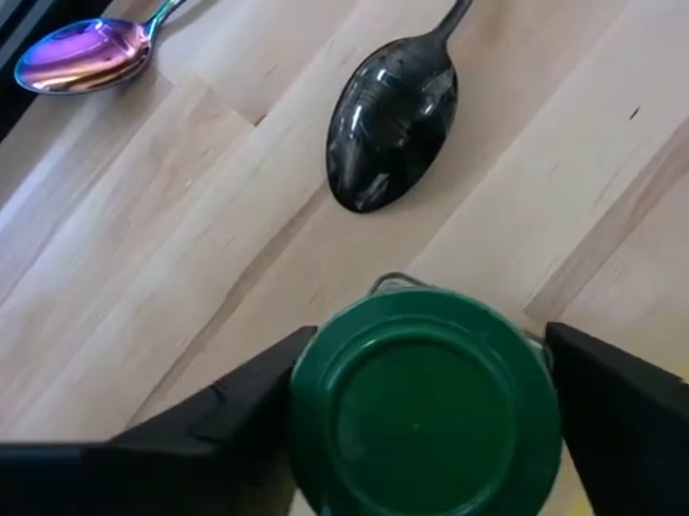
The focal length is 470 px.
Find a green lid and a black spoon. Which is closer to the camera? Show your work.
Green lid: pixel (421, 409), depth ≈ 7.3 cm
Black spoon: pixel (389, 122), depth ≈ 17.1 cm
Compare the depths: 7.3 < 17.1
Closer: green lid
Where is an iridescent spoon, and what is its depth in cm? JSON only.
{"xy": [85, 53], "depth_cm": 19.2}
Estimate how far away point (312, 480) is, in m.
0.073
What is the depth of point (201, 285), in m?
0.194
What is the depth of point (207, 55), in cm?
20.0
